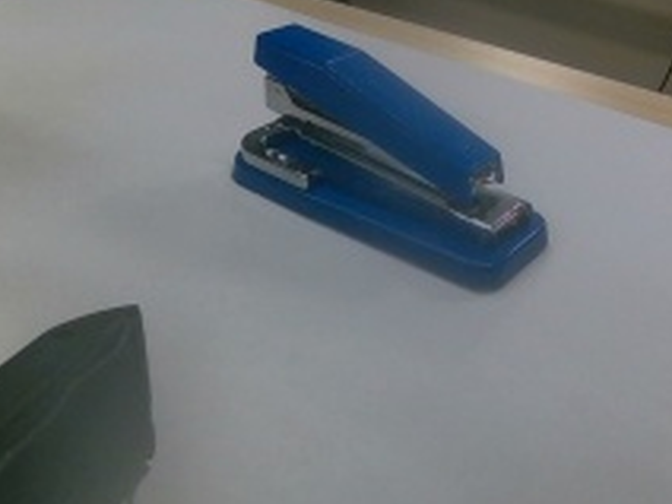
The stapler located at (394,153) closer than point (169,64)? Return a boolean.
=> True
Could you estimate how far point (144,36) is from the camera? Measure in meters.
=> 0.455 m.
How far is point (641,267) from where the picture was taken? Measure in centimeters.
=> 25.2 cm.
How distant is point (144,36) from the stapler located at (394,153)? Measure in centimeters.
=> 26.3 cm.
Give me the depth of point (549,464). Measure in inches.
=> 7.1 in.
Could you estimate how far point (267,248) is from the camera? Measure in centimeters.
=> 26.2 cm.
